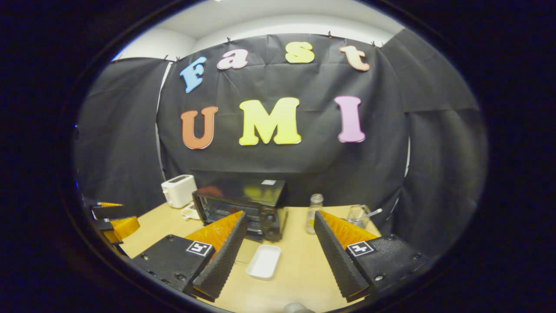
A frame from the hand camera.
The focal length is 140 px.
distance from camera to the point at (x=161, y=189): 62.5 cm.
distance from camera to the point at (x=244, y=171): 81.7 cm.
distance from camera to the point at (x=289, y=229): 52.1 cm.
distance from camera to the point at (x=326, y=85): 68.3 cm.
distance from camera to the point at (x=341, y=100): 67.6 cm.
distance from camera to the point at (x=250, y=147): 80.4 cm.
